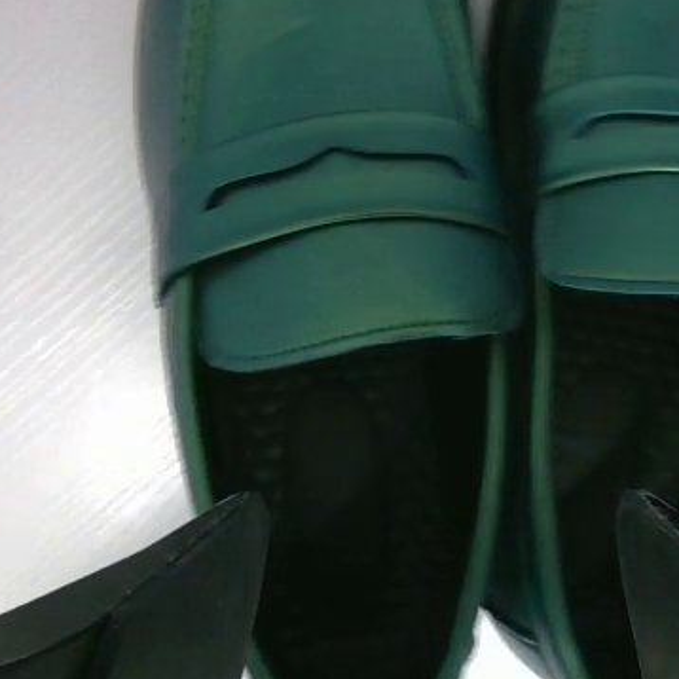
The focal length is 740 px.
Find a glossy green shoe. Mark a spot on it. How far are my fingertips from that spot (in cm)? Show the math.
Where the fingertips would meet: pixel (439, 512), depth ~ 14.9 cm
Glossy green shoe: pixel (342, 281), depth ~ 17.0 cm
Ahead = object depth - fingertip depth = 17.0 - 14.9 = 2.1 cm
Right of the fingertips ~ -2.2 cm
Down from the fingertips ~ -5.0 cm
Distance = sqrt(ahead**2 + right**2 + down**2) = sqrt(2.1**2 + (-2.2)**2 + (-5.0)**2) = 5.9 cm
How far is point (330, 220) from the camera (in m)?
0.17
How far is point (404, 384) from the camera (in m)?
0.23
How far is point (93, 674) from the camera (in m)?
0.08
